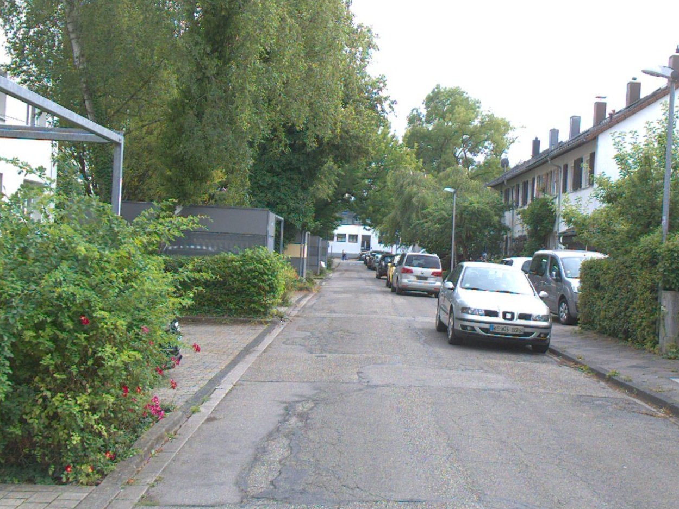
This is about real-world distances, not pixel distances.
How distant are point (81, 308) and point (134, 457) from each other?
1.10m

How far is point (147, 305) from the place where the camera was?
21.8 feet

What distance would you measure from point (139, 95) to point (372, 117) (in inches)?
586

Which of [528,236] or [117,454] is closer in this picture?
[117,454]

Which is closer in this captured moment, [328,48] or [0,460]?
[0,460]

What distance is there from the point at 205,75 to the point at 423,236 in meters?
33.7

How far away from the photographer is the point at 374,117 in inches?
1330

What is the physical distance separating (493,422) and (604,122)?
33.4 m

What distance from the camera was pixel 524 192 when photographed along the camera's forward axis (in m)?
46.5

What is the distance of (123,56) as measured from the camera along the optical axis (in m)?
19.5

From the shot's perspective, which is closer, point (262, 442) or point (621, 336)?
point (262, 442)

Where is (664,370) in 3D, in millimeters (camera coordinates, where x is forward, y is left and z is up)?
(12134, -4568, -1549)

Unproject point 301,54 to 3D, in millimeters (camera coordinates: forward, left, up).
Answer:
(17612, 759, 3826)

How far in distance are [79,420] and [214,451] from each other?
1245 millimetres

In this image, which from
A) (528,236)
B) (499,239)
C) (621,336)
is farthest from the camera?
(499,239)

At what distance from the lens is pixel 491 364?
12.7 m

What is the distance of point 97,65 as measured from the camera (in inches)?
719

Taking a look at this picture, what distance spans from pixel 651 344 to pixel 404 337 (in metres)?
4.28

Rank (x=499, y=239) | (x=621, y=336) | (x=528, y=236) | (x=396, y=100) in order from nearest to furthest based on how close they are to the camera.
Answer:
(x=621, y=336)
(x=396, y=100)
(x=528, y=236)
(x=499, y=239)

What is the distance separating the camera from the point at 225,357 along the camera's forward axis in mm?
12584

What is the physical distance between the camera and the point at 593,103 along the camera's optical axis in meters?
46.3

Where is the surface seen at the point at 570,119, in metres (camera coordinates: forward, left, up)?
(52.05, -13.85, 7.73)

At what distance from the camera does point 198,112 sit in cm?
1864
